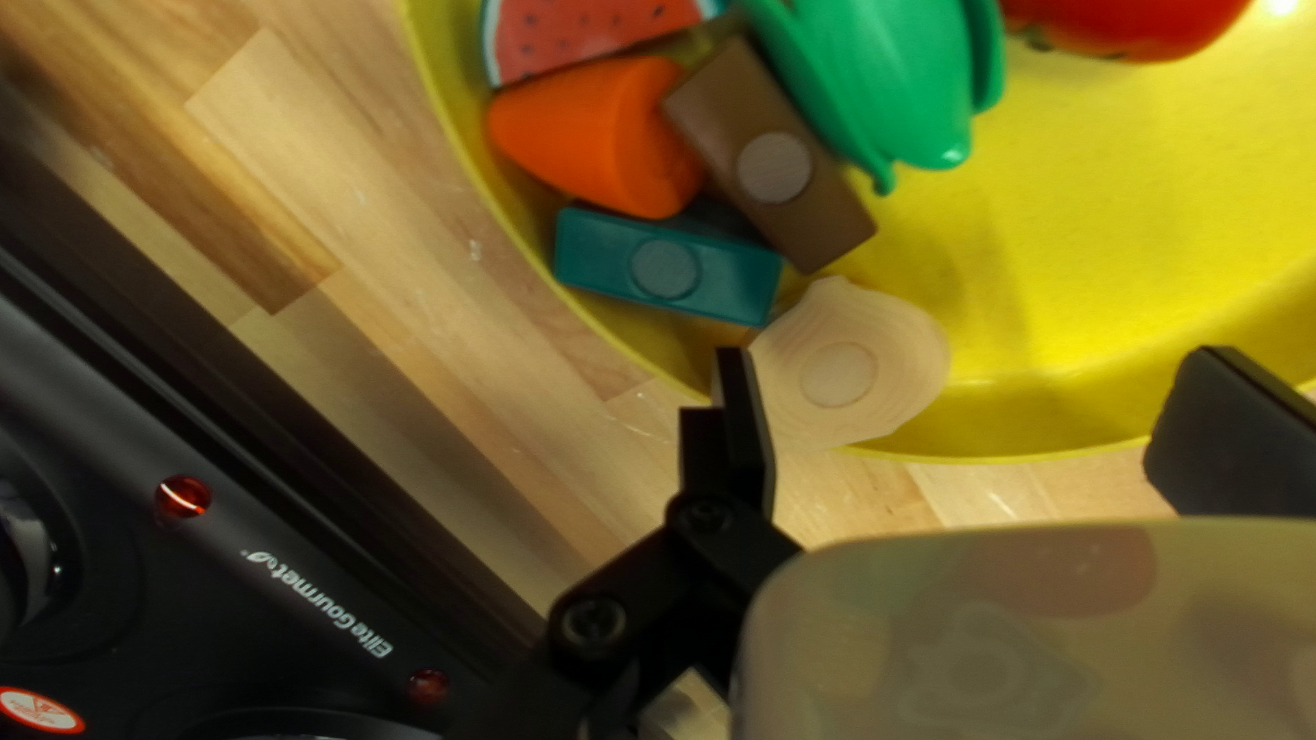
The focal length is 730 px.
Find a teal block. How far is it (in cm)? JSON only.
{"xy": [712, 278], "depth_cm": 16.6}
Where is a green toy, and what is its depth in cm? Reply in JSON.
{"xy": [905, 81], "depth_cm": 13.7}
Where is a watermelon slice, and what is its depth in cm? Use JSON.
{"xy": [577, 33], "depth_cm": 14.4}
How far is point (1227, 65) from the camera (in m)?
0.156
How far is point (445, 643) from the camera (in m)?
0.232
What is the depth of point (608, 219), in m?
0.162
